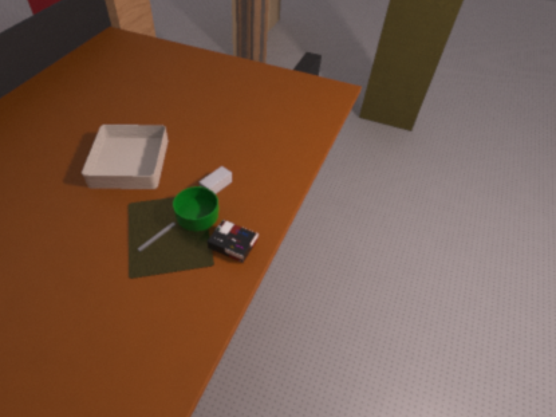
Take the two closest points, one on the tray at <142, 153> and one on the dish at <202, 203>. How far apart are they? around 106 millimeters
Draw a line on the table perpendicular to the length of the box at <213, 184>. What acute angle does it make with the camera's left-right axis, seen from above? around 36 degrees
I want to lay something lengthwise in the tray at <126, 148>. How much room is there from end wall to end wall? around 231 millimeters
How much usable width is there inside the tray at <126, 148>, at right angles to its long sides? around 203 millimeters
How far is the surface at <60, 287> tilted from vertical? around 90 degrees
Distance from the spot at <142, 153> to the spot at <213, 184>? around 294 millimeters
